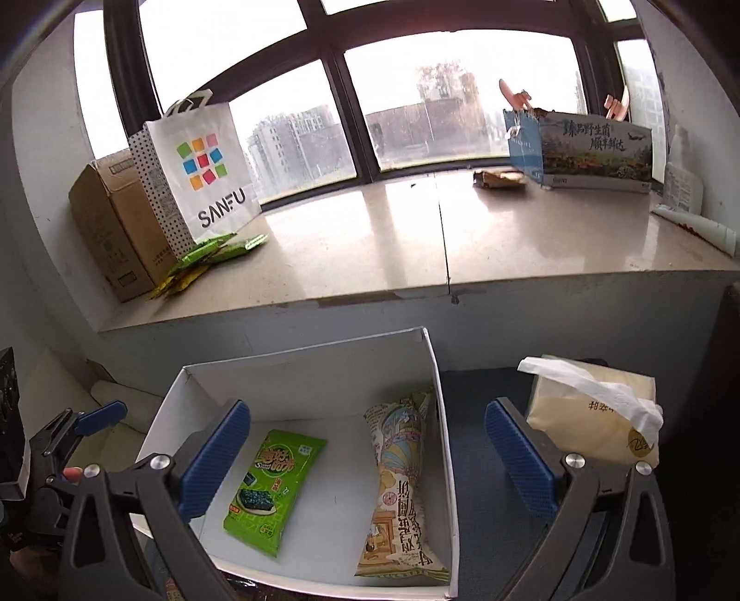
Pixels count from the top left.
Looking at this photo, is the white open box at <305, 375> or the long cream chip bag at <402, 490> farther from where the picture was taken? I think the white open box.
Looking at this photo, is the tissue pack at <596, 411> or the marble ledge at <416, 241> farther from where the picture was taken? I think the marble ledge.
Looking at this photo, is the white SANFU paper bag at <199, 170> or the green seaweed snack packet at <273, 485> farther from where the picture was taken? I think the white SANFU paper bag.
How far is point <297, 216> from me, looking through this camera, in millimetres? 633 millimetres.
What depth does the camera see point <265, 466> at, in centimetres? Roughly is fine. Depth: 28 centimetres.
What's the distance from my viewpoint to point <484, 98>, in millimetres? Its depth is about 527 millimetres.
